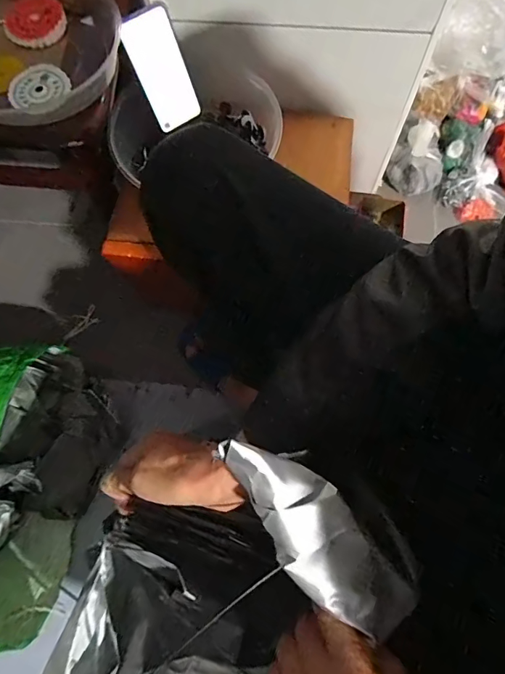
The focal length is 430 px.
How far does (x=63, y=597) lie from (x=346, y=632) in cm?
64.8

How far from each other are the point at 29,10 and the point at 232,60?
10.32 inches

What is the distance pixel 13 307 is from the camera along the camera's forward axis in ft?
2.961

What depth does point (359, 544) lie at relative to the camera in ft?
1.019

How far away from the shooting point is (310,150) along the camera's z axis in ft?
2.233

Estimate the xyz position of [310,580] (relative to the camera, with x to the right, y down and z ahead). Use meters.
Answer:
(0.041, 0.163, 0.302)

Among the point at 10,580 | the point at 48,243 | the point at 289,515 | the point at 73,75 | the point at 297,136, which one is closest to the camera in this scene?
the point at 289,515

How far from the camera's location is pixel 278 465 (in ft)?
0.969

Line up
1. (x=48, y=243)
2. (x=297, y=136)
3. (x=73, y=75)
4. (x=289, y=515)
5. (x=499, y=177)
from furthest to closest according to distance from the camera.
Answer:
(x=48, y=243), (x=499, y=177), (x=297, y=136), (x=73, y=75), (x=289, y=515)

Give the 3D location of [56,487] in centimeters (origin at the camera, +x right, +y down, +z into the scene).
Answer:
(-32.7, 24.8, 76.4)

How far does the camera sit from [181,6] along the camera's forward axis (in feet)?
1.757

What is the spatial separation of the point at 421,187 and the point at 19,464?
2.926 ft

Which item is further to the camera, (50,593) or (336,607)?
(50,593)

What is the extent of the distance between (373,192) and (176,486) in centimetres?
78.7

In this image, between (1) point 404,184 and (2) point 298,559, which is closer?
(2) point 298,559

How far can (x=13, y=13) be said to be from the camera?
0.529 meters

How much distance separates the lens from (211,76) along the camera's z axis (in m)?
0.619

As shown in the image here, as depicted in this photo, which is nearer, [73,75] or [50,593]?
[73,75]

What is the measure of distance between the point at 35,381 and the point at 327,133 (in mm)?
608

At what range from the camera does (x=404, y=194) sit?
2.941ft

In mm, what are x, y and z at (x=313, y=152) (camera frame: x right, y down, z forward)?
(103, -306, 683)

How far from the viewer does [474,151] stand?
0.851 metres

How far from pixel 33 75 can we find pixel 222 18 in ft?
0.827
